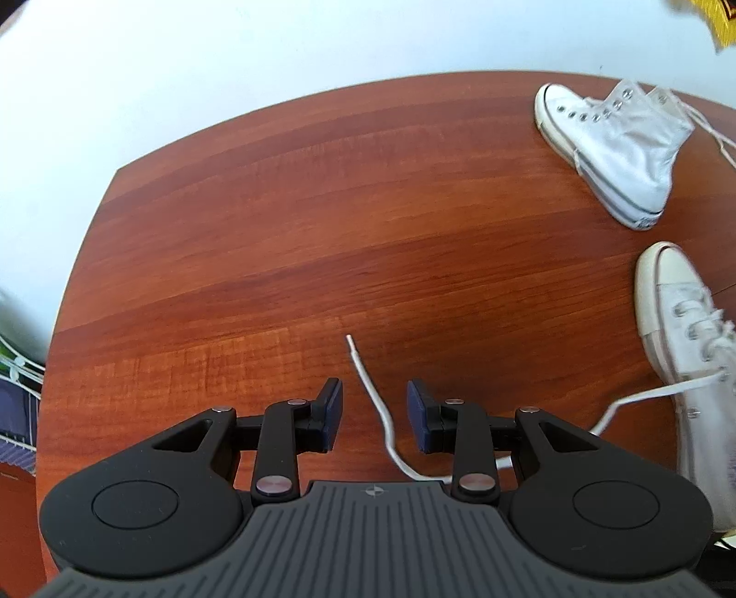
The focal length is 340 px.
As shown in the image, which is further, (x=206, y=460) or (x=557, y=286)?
(x=557, y=286)

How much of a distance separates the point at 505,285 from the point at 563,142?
0.705 ft

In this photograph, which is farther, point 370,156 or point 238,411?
point 370,156

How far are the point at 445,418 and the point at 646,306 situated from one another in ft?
0.758

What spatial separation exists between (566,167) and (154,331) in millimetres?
480

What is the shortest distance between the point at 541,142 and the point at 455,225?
0.629ft

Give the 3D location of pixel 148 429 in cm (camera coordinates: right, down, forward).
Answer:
(-20.2, 11.2, 23.9)

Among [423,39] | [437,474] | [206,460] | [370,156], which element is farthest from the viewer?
[423,39]

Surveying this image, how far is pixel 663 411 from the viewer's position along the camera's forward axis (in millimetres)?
194

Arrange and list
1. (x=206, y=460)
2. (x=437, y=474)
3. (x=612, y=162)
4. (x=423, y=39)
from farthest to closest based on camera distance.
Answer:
(x=423, y=39), (x=612, y=162), (x=437, y=474), (x=206, y=460)

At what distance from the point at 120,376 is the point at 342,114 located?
430 millimetres

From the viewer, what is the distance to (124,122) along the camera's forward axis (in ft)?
1.380

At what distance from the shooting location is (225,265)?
316 mm

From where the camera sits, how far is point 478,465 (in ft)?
0.225

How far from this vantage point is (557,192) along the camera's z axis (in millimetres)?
315

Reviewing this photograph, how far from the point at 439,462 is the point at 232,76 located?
57.9 centimetres

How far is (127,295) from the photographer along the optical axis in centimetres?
31.9

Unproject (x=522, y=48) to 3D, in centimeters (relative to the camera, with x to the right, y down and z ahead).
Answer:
(25.6, -44.7, 44.2)

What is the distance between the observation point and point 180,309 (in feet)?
0.974

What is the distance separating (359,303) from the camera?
27.6cm

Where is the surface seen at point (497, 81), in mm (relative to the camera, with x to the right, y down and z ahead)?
(197, -360, 451)

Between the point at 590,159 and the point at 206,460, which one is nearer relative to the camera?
the point at 206,460

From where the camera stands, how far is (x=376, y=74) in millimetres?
476
